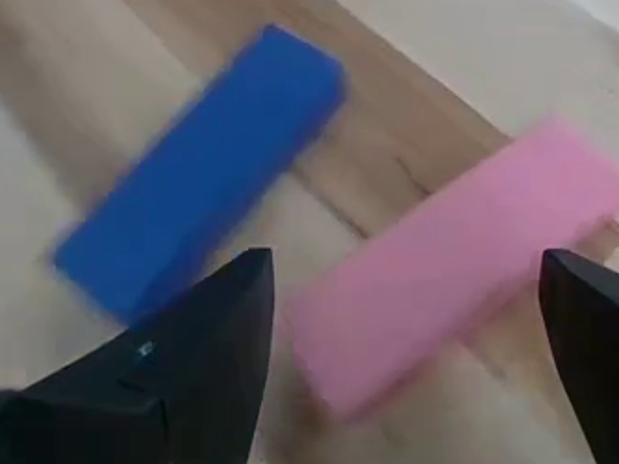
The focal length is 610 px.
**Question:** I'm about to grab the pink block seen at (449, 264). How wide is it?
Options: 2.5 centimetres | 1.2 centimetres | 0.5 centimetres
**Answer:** 2.5 centimetres

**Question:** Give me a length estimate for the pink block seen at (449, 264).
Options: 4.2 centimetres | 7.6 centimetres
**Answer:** 7.6 centimetres

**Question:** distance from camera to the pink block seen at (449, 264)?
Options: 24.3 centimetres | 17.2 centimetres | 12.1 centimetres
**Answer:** 12.1 centimetres

